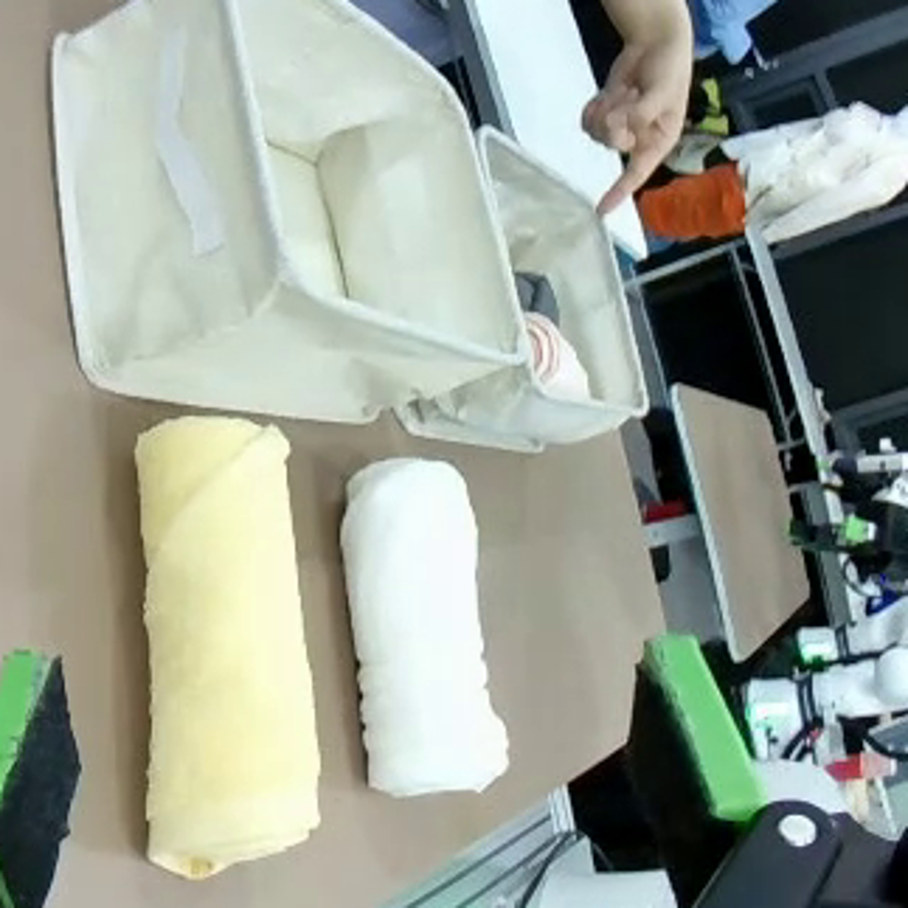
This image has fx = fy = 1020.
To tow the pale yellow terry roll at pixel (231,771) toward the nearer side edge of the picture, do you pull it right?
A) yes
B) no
B
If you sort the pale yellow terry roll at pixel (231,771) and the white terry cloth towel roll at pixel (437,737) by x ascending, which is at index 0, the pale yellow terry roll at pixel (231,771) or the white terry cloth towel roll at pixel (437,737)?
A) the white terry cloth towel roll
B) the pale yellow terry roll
B
